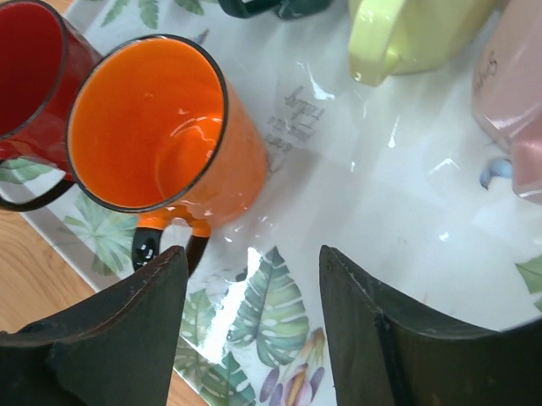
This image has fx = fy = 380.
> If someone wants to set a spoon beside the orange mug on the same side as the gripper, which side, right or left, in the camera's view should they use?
right
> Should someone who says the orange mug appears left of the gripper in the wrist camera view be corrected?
no
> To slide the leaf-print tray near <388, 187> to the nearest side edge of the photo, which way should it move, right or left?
right
